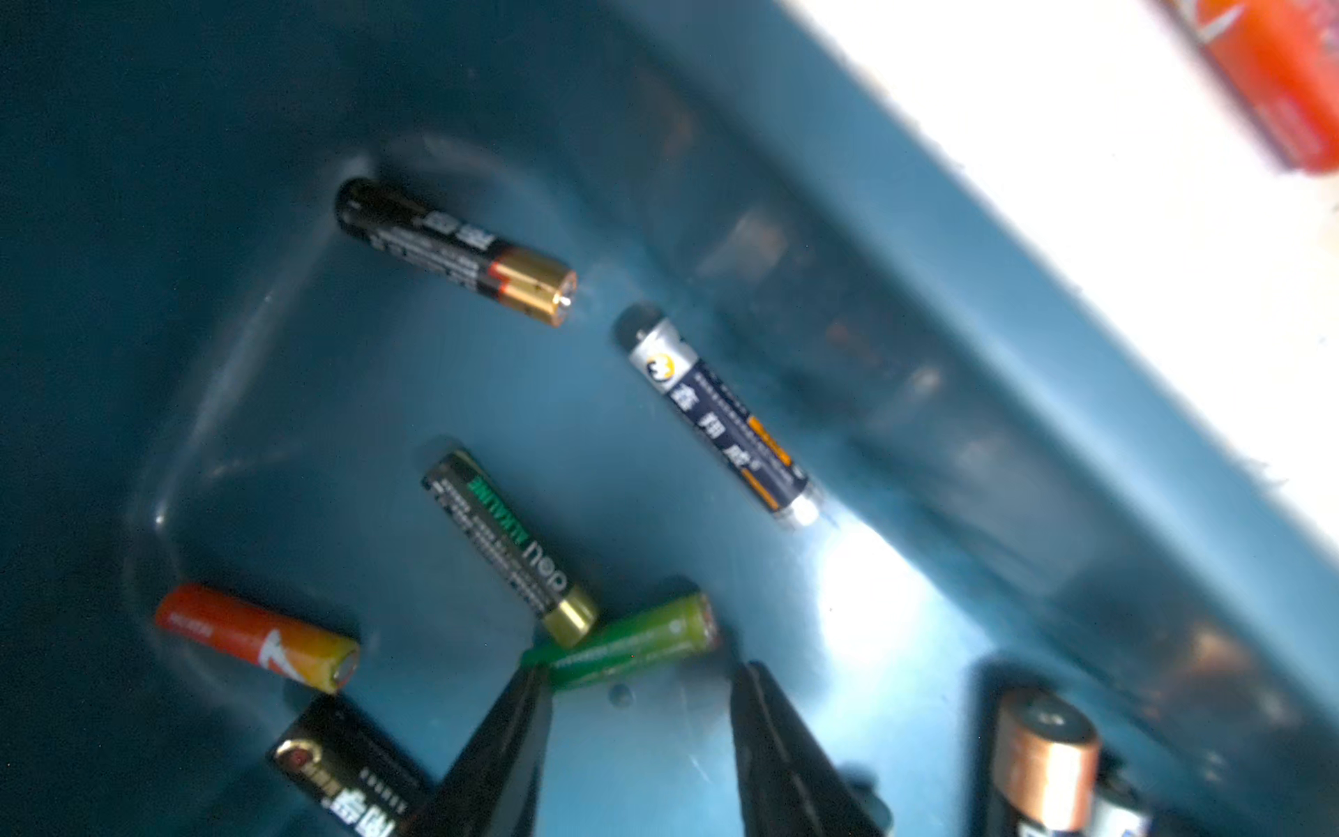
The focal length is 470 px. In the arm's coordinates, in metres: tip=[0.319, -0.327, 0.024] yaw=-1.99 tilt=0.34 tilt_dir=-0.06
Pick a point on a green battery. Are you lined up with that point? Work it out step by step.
Green battery: at (671, 632)
Spot straight below the gripper: (656, 669)
Offset right in the picture ≈ 0.003 m
Offset up in the picture ≈ 0.012 m
Picture right, in the arm's axes = (cos(yaw), sin(yaw)) = (cos(-1.99), sin(-1.99)) = (-0.407, -0.913)
Picture up, in the arm's axes = (-sin(yaw), cos(yaw)) = (0.913, -0.407)
Move = offset right * picture right + offset up * picture up = 0.003 * (-0.407, -0.913) + 0.012 * (0.913, -0.407) = (0.010, -0.008) m
New position = tip + move = (0.319, -0.327) + (0.010, -0.008) = (0.329, -0.335) m
Length of the move = sqrt(0.010^2 + (-0.008)^2) = 0.013 m
Lined up (within 0.02 m)? 0.013 < 0.02, so yes
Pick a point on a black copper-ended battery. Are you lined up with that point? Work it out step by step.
Black copper-ended battery: at (429, 239)
Spot straight below the gripper: (656, 669)
Offset right in the picture ≈ -0.041 m
Offset up in the picture ≈ 0.082 m
Picture right, in the arm's axes = (cos(yaw), sin(yaw)) = (cos(-1.99), sin(-1.99)) = (-0.407, -0.913)
Picture up, in the arm's axes = (-sin(yaw), cos(yaw)) = (0.913, -0.407)
Move = offset right * picture right + offset up * picture up = -0.041 * (-0.407, -0.913) + 0.082 * (0.913, -0.407) = (0.092, 0.004) m
New position = tip + move = (0.319, -0.327) + (0.092, 0.004) = (0.411, -0.323) m
Length of the move = sqrt(0.092^2 + 0.004^2) = 0.092 m
Lined up (within 0.02 m)? 0.092 >= 0.02, so no
